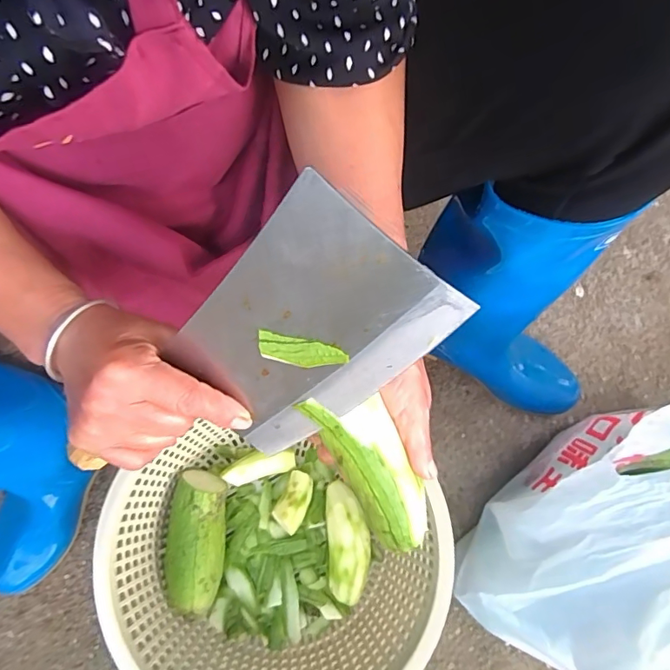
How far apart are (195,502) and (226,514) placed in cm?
5.9

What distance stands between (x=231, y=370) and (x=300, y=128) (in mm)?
156

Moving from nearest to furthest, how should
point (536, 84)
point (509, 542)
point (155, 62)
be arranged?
point (155, 62)
point (536, 84)
point (509, 542)

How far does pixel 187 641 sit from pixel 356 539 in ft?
0.651

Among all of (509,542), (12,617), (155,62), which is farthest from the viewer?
(12,617)

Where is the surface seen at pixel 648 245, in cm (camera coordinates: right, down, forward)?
(42.9, -12.1, 68.4)

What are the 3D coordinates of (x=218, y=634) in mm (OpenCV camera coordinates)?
(-126, 322, 510)

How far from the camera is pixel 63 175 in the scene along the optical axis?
315 millimetres

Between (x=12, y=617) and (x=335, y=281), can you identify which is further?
(x=12, y=617)

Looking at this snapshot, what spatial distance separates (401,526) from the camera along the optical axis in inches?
12.67

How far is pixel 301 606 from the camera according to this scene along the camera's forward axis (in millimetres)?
525

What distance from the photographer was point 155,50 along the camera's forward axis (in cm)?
19.9

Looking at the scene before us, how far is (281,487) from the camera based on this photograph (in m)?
0.554

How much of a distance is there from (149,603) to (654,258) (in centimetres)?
75.2

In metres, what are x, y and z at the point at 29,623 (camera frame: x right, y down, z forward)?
(-0.345, 0.326, 0.531)

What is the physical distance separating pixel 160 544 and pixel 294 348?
37.6 cm

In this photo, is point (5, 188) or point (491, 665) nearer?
point (5, 188)

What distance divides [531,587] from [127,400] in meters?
0.387

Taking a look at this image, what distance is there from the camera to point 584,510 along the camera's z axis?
0.380m

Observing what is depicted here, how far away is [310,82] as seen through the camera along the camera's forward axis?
291mm

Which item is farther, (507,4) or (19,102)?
(507,4)

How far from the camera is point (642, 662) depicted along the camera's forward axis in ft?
1.278

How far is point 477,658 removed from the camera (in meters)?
0.540
